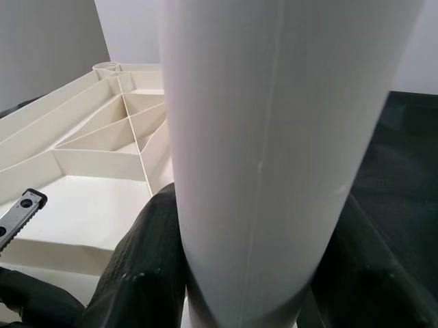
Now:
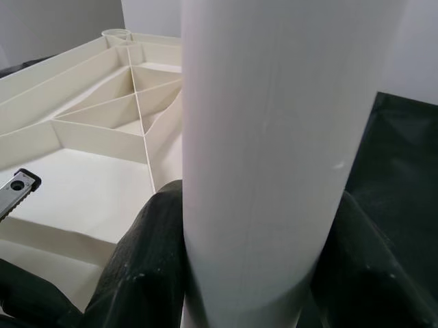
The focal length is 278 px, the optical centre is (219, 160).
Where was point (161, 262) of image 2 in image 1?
on the gripper
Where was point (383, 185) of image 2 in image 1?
[368, 170]
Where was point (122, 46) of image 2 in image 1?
[112, 77]
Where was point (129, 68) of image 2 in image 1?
[120, 96]
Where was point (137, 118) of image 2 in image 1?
[133, 140]
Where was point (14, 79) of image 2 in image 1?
[16, 118]
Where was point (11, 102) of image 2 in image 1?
[15, 138]
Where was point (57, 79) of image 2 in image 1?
[55, 114]
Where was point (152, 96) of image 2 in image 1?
[144, 118]
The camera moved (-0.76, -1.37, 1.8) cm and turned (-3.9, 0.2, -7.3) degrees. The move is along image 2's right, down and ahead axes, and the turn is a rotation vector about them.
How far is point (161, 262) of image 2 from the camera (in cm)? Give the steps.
Match in image 1: it moves with the camera, so can't triangulate
Depth by eye ≈ 5.4 cm
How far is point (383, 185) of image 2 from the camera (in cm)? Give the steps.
Match in image 1: (368, 170)
Lens distortion: small
Corrected for the turn = (368, 170) rotated by (3.9, -0.2, 7.3) degrees = (365, 170)
Shift in x = 365 - 383 = -18 px
Pixels from centre = 365 - 219 = 146 px
Depth = (focal length · move right - pixels from centre · move ahead) / shift = (278 · (-0.76) - 146 · 1.8) / (-18) = (-211.28 - 262.8) / (-18) = -474.08 / (-18) = 26.3 cm
